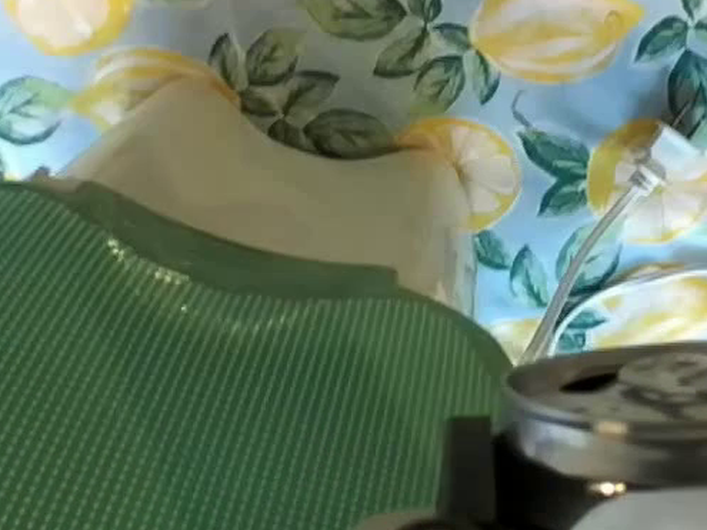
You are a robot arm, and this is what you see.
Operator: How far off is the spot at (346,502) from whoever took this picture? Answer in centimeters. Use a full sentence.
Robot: The distance between the lens and the spot at (346,502) is 28.7 centimeters.
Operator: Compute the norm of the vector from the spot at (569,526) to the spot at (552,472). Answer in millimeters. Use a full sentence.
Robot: The direct distance between the spot at (569,526) and the spot at (552,472) works out to 8 millimeters.
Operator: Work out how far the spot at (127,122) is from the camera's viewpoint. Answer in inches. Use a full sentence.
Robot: Seen from the camera, the spot at (127,122) lies at a depth of 21.1 inches.
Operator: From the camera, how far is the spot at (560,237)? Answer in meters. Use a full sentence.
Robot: The camera is separated from the spot at (560,237) by 0.615 meters.
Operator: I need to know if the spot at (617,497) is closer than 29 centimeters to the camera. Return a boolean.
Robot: true
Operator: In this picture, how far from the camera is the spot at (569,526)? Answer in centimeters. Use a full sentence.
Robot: The distance from the camera to the spot at (569,526) is 14.0 centimeters.
